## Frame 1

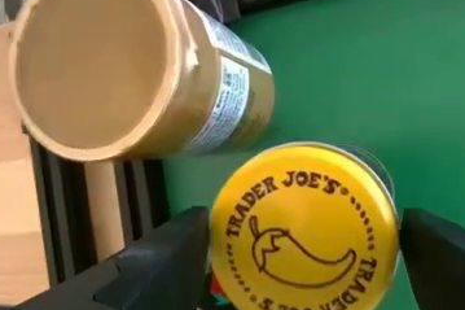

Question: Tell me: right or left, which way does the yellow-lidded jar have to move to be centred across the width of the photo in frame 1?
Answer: left

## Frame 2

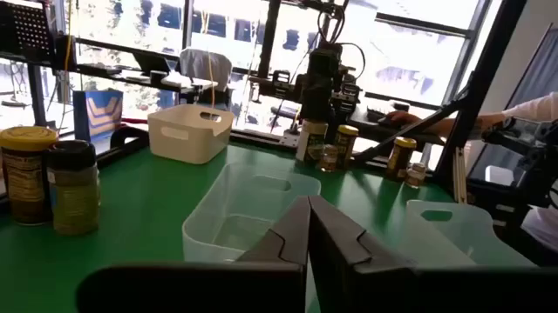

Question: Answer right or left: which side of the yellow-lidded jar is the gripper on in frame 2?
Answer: right

